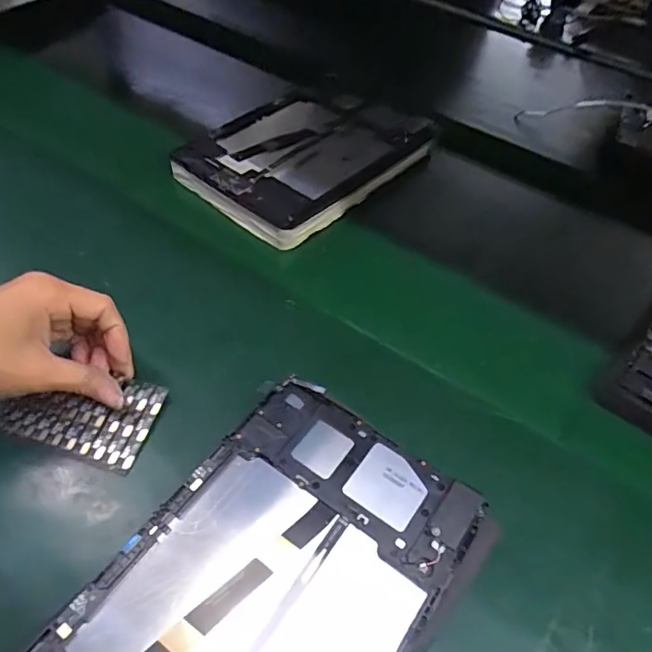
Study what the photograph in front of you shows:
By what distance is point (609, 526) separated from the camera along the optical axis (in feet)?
1.033

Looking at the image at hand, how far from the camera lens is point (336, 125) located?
55.9 cm

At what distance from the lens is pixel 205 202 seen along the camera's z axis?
49.9 cm

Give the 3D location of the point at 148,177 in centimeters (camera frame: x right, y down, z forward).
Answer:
(-17.6, -14.4, 51.8)

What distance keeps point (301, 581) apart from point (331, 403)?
0.112 metres

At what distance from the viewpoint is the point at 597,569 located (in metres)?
0.295

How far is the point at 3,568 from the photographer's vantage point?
27.2cm

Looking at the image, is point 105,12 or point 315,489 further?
point 105,12

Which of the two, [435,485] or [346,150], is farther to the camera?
[346,150]

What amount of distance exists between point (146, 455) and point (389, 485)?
0.506ft

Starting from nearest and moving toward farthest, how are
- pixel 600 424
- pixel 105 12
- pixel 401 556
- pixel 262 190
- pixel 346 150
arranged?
1. pixel 401 556
2. pixel 600 424
3. pixel 262 190
4. pixel 346 150
5. pixel 105 12

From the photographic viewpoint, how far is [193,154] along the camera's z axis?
1.650 feet

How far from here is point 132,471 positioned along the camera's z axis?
0.311 metres

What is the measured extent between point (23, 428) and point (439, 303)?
0.323 metres

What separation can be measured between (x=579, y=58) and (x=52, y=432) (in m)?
0.884

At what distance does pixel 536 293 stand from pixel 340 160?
0.249 meters

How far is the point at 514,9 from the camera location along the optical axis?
95.7cm

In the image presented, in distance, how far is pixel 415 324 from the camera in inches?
16.45

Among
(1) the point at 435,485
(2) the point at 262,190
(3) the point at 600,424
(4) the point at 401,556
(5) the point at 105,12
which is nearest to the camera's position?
(4) the point at 401,556

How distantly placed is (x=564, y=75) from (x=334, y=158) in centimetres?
52.6

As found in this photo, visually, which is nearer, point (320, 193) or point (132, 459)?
point (132, 459)

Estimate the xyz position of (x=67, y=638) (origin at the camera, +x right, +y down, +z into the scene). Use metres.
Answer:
(-0.126, 0.152, 0.231)

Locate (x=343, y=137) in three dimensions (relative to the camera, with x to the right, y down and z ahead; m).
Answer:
(0.016, -0.189, 0.551)
